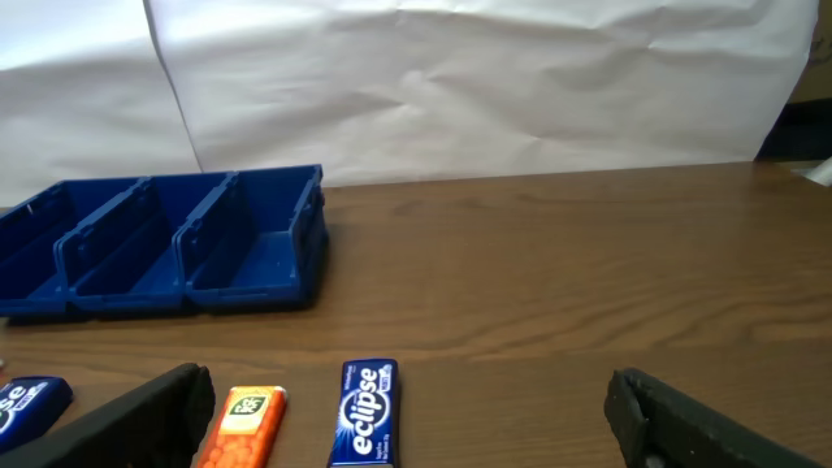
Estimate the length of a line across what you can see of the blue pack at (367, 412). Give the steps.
Actual size ≈ 3.7 cm
Edge pixels: (339, 412), (398, 414)
Apparent size = √((398 - 339)² + (414 - 412)²) = 59 px
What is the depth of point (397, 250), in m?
0.459
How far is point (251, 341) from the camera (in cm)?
35.0
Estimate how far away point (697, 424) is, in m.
0.072
